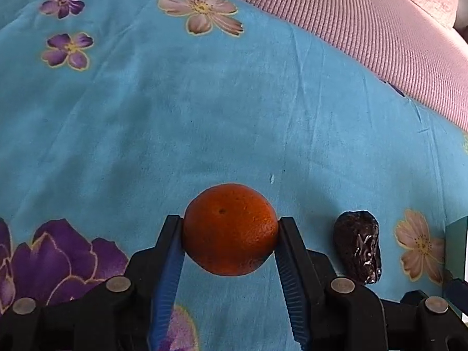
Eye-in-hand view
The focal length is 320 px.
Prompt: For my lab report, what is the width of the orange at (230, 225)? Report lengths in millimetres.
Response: About 34 millimetres.

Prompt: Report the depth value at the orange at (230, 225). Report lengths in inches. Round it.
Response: It's 4 inches away.

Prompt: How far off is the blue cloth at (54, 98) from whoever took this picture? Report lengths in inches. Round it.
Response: 8 inches or so.

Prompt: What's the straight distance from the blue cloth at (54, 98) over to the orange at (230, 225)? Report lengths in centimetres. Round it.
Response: My estimate is 16 centimetres.

